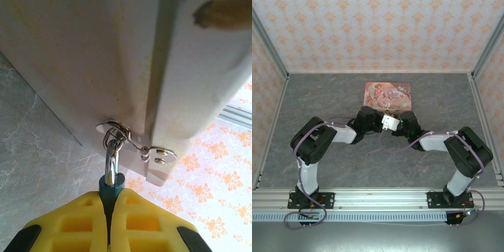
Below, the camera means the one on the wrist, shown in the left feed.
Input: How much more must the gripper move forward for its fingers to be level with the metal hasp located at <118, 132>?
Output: ~1.6 cm
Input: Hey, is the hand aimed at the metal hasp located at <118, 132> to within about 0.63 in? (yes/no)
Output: no
